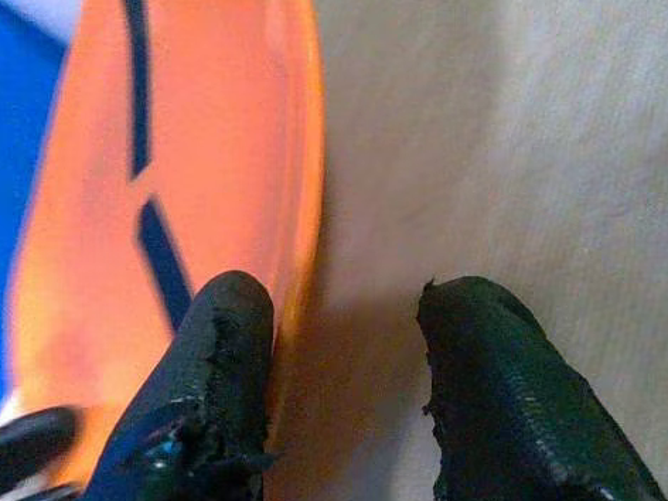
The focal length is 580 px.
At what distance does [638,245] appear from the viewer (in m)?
0.097

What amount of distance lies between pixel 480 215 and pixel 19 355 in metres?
0.247

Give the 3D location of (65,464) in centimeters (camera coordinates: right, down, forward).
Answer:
(-10.8, 8.6, 22.4)

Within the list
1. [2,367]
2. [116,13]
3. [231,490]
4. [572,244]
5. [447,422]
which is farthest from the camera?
[2,367]

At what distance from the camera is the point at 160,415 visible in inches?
2.46

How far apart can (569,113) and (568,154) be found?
0.035ft

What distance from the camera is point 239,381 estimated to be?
0.071 metres

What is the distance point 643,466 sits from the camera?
6.5 centimetres

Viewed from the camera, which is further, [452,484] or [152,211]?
[152,211]

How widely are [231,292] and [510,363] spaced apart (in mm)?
41

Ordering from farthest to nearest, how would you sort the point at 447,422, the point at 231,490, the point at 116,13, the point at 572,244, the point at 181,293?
the point at 116,13
the point at 181,293
the point at 572,244
the point at 447,422
the point at 231,490

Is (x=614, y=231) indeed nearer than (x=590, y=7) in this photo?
Yes

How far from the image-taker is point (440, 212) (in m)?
0.130

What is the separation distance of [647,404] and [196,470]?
6.4 centimetres

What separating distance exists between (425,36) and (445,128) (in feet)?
0.138

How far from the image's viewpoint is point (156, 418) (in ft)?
0.205

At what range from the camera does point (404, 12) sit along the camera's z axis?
18.6cm

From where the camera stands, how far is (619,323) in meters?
0.092

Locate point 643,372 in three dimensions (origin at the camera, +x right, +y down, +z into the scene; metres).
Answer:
(0.045, 0.018, 0.086)

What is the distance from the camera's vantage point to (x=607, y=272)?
0.098 m

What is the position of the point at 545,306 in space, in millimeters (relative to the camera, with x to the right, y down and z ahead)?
(37, 10, 102)

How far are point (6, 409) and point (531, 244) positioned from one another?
0.331m
